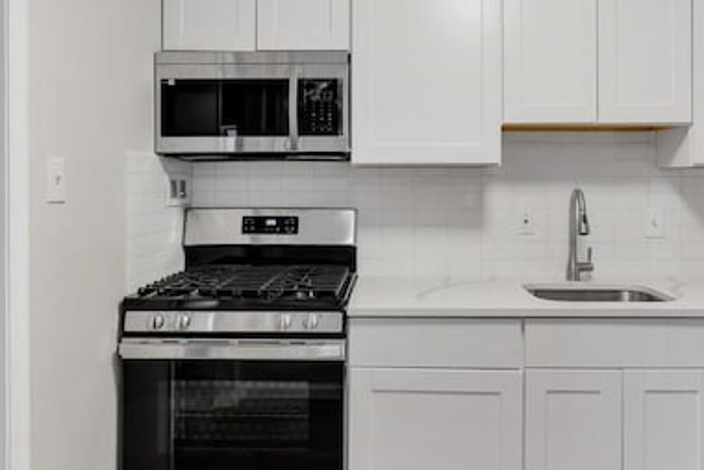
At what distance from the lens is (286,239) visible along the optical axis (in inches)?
124

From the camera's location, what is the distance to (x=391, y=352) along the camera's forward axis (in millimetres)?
2520

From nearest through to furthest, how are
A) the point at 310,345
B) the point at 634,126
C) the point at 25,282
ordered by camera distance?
the point at 25,282, the point at 310,345, the point at 634,126

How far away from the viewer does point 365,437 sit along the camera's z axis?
8.32ft

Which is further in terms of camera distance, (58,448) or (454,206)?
(454,206)

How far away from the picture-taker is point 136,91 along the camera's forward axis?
2.57 m

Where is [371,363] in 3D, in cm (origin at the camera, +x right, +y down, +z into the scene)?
(7, 43, 252)

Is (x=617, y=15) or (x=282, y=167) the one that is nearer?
(x=617, y=15)

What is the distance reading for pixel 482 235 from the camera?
3.14m

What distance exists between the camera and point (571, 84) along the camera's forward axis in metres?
2.68

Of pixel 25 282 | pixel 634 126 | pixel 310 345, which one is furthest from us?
pixel 634 126

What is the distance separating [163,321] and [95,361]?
0.24 metres

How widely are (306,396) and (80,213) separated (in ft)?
3.03

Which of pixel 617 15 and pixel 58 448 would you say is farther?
pixel 617 15

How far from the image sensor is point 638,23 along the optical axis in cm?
264

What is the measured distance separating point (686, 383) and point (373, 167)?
1484 millimetres

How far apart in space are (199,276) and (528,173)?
4.67 feet

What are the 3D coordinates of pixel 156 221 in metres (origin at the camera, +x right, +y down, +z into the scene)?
(-0.72, -0.06, 2.80)

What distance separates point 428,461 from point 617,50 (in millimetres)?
1633

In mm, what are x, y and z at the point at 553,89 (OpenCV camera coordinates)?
(760, -549, 2694)

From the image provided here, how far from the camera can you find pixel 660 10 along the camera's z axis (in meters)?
2.62

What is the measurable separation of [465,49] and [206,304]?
1.31m

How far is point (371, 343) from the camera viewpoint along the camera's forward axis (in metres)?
2.52
